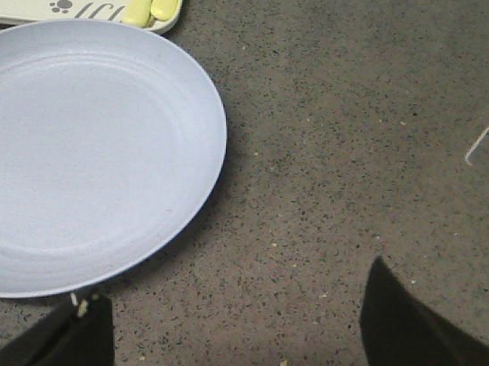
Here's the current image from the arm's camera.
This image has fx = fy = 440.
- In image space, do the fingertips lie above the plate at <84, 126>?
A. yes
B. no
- B.
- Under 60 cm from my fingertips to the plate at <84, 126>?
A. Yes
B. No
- A.
